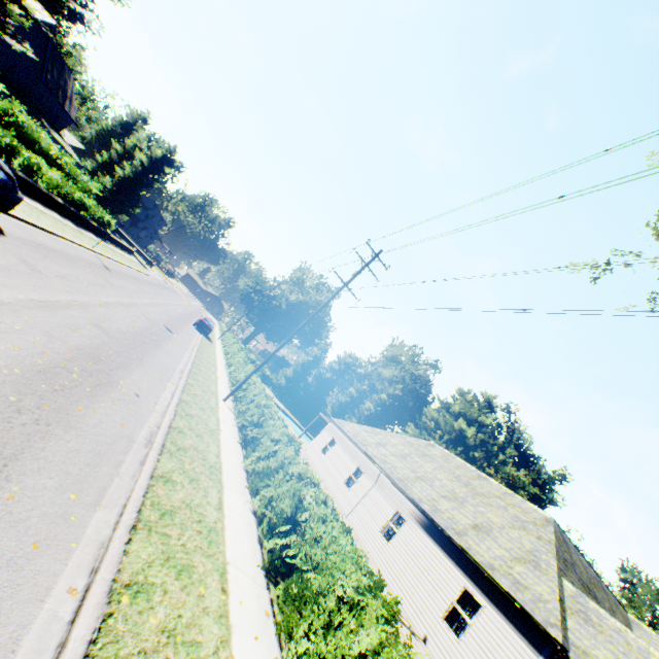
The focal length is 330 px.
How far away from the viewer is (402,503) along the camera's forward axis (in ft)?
57.5

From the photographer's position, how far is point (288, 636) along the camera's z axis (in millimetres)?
5387

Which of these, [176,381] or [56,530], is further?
[176,381]

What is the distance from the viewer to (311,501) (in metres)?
7.73

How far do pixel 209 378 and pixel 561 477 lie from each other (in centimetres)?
8000

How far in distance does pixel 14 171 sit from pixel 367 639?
2288 centimetres

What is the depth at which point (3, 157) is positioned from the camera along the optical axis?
15.7 meters

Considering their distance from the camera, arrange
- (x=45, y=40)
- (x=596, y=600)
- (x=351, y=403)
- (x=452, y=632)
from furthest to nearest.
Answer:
(x=351, y=403)
(x=45, y=40)
(x=596, y=600)
(x=452, y=632)

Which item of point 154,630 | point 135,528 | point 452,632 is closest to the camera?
point 154,630

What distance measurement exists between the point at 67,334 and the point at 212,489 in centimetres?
538

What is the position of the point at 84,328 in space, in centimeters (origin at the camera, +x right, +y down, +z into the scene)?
(-713, -2, 960)

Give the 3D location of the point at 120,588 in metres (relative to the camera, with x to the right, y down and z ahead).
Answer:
(-2.44, 3.03, 3.85)

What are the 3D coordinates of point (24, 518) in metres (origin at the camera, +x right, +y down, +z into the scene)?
(-3.44, 2.13, 3.71)

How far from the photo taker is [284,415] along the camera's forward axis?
43906 millimetres

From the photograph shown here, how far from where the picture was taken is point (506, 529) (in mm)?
15320

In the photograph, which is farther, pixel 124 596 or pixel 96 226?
pixel 96 226

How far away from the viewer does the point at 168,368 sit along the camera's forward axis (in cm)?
1367

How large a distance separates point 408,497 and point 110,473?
597 inches

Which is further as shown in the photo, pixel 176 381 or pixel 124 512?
pixel 176 381

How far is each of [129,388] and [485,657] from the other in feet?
46.0

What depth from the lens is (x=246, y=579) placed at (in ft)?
19.9

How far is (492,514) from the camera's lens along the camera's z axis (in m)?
16.5

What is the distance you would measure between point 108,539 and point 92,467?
1.31 metres
